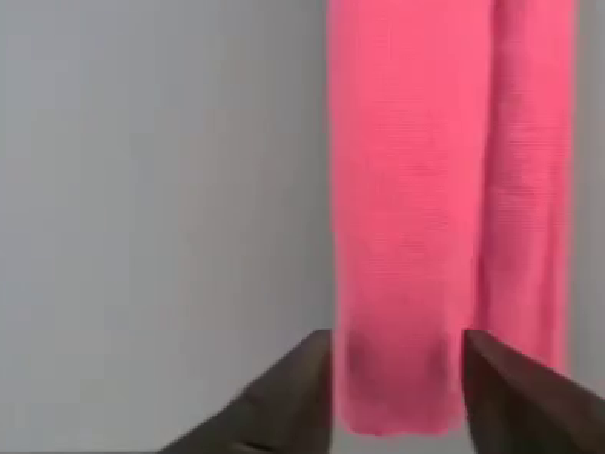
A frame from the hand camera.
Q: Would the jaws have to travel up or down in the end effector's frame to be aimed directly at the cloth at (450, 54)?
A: Up.
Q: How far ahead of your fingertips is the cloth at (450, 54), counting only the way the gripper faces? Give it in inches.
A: 1.0 in.
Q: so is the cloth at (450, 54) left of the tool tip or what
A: No.
